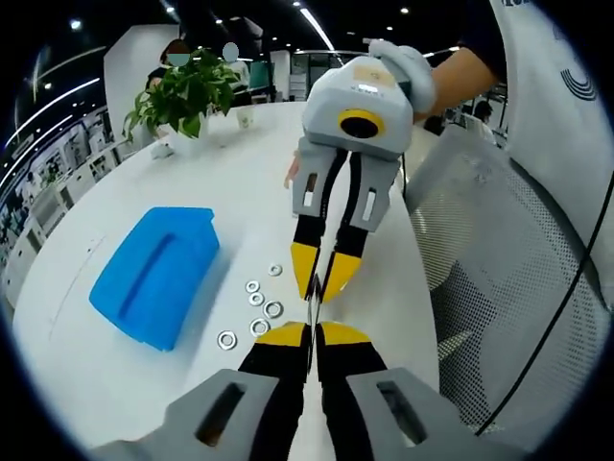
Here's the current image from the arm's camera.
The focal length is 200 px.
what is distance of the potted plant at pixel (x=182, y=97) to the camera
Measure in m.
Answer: 0.342
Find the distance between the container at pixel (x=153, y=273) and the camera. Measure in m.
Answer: 0.202
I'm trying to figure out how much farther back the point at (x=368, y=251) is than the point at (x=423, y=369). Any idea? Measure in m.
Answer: 0.110
